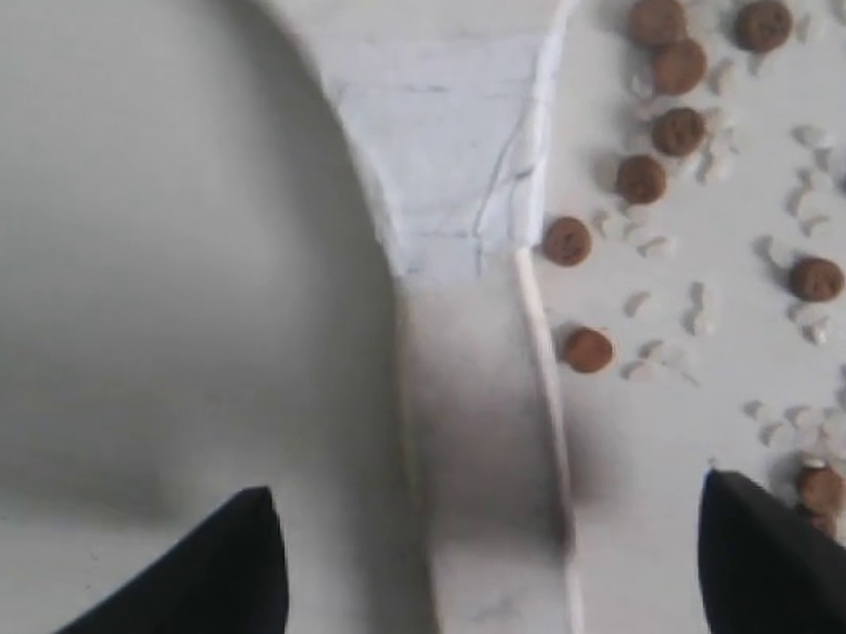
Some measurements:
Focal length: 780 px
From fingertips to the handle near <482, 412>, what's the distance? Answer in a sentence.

The gap from the gripper tips to the handle near <482, 412> is around 0.8 inches.

